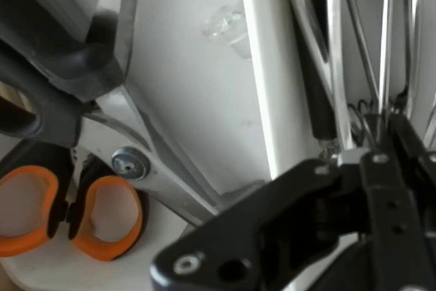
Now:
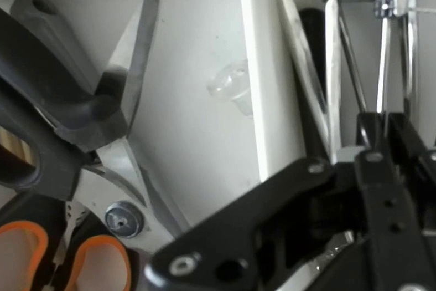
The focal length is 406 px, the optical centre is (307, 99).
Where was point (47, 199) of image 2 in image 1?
[52, 146]
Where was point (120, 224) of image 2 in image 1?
[127, 168]
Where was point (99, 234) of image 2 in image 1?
[107, 175]
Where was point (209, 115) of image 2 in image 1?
[206, 58]
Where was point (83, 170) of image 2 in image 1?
[85, 119]
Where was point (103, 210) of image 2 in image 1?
[109, 156]
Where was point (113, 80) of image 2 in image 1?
[104, 28]
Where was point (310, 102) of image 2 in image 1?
[309, 46]
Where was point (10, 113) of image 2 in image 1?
[2, 65]
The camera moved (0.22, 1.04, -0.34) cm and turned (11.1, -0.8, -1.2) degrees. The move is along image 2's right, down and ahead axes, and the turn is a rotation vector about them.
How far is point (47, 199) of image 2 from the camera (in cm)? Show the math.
Match in image 1: (52, 146)
Lens distortion: small
With the camera's turn undone = (52, 146) rotated by (-11.1, 0.8, 1.2) degrees = (48, 222)
Shift in y = 222 - 199 = 23 px
Pixels from centre = 222 - 99 = 123 px
Depth = (focal length * move down - pixels from centre * move ahead) / shift = (406 * 1.04 - 123 * (-0.34)) / 23 = (422.24 - (-41.82)) / 23 = 464.06 / 23 = 20.2 cm
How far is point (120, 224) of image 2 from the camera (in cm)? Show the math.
Match in image 1: (127, 168)
Lens distortion: small
With the camera's turn undone = (127, 168) rotated by (-11.1, 0.8, 1.2) degrees = (122, 248)
Shift in y = 248 - 224 = 24 px
Pixels from centre = 248 - 99 = 149 px
Depth = (focal length * move down - pixels from centre * move ahead) / shift = (406 * 1.04 - 149 * (-0.34)) / 24 = (422.24 - (-50.66)) / 24 = 472.9 / 24 = 19.7 cm
